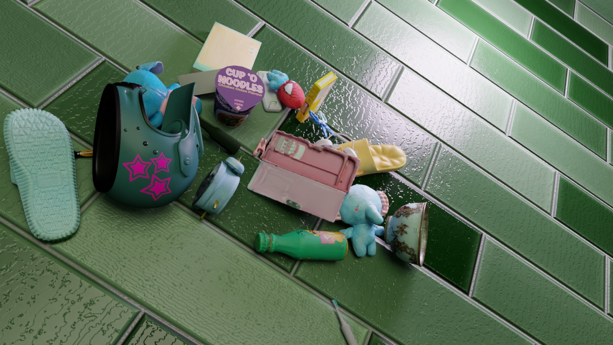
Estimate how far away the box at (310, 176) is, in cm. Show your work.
Edge pixels: (252, 154), (349, 190)
Real size parallel to the image plane ≈ 25.1 cm
Size in pixels = sqrt((349 - 252)^2 + (190 - 154)^2) = 103 px
Focal length ≈ 440 px
Depth = focal length * real size / size in pixels = 440 * 25.1 / 103 = 107.2 cm
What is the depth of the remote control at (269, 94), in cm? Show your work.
Edge pixels: (260, 70), (274, 112)
Real size parallel to the image plane ≈ 12.3 cm
Size in pixels = sqrt((274 - 260)^2 + (112 - 70)^2) = 44 px
Depth = focal length * real size / size in pixels = 440 * 12.3 / 44 = 123.0 cm
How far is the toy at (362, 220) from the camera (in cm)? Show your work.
Edge pixels: (381, 191), (357, 256)
Real size parallel to the image plane ≈ 17.1 cm
Size in pixels = sqrt((381 - 357)^2 + (256 - 191)^2) = 69 px
Depth = focal length * real size / size in pixels = 440 * 17.1 / 69 = 109.0 cm
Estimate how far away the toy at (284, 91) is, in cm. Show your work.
Edge pixels: (271, 70), (300, 107)
Real size parallel to the image plane ≈ 13.0 cm
Size in pixels = sqrt((300 - 271)^2 + (107 - 70)^2) = 47 px
Depth = focal length * real size / size in pixels = 440 * 13.0 / 47 = 121.7 cm
